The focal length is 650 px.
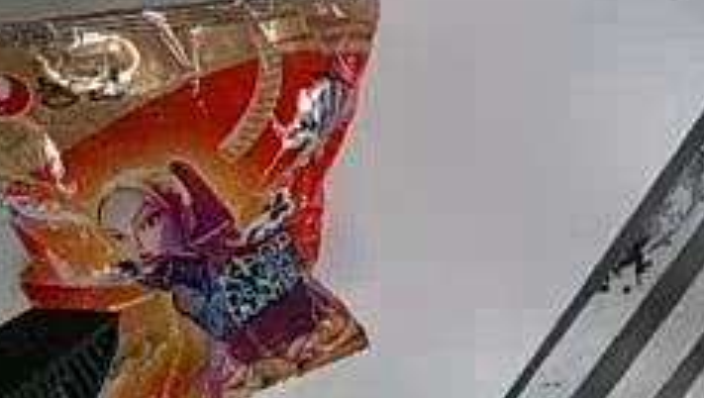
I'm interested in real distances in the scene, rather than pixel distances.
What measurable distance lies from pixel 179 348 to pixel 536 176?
0.28 m

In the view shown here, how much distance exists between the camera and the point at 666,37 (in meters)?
0.47

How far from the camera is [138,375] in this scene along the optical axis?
286 millimetres

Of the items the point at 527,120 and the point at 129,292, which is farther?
the point at 527,120

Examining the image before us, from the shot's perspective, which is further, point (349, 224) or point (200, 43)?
point (349, 224)

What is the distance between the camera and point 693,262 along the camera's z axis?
8.965ft

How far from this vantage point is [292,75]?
245 mm

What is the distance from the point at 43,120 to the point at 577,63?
1.123 feet

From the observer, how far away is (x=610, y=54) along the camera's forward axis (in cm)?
44.2

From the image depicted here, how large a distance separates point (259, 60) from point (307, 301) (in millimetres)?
139

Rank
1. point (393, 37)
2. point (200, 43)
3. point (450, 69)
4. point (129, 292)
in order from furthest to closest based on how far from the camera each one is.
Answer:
1. point (450, 69)
2. point (393, 37)
3. point (129, 292)
4. point (200, 43)

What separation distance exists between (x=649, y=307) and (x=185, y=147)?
9.218ft

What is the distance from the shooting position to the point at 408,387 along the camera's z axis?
51.2 centimetres

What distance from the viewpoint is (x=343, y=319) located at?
13.76 inches

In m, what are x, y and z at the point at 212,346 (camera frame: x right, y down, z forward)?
(-0.063, 0.066, 0.298)

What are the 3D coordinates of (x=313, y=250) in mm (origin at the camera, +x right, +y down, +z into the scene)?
(-20, 26, 338)

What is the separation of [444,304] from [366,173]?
0.15 meters

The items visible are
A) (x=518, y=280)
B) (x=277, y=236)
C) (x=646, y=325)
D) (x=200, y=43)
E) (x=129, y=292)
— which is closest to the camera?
(x=200, y=43)

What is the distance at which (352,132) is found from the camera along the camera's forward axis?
1.154 ft

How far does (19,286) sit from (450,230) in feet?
0.86

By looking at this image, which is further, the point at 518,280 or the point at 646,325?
the point at 646,325

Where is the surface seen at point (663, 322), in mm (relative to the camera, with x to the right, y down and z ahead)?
(1367, 538, 2872)

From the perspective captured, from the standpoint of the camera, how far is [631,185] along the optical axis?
21.48 inches
